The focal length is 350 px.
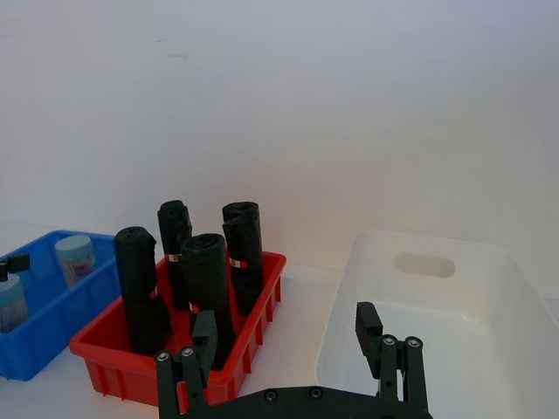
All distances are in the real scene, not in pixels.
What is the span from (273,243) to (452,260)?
29.5 cm

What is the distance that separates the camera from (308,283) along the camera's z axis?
22.41 inches

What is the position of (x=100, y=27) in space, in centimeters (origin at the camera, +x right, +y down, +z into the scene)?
(-29.4, -30.2, 56.3)

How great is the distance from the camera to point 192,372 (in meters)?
0.13

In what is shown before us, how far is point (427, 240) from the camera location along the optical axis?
465mm

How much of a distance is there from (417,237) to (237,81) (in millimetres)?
355

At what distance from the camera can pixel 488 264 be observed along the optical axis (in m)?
0.44

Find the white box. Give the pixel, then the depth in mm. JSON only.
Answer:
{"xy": [437, 298], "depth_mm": 480}

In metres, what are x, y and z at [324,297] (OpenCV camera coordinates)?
(0.072, 0.135, 0.532)

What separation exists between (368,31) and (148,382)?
0.50 m

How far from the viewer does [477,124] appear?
1.518ft

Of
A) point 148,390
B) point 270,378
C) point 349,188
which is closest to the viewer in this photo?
point 148,390

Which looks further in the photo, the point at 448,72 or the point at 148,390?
the point at 448,72

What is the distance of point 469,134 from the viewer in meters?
0.47

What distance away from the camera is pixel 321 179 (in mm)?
554

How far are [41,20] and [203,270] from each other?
1.854 ft

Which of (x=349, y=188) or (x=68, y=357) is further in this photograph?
(x=349, y=188)

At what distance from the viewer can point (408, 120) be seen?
0.49 m
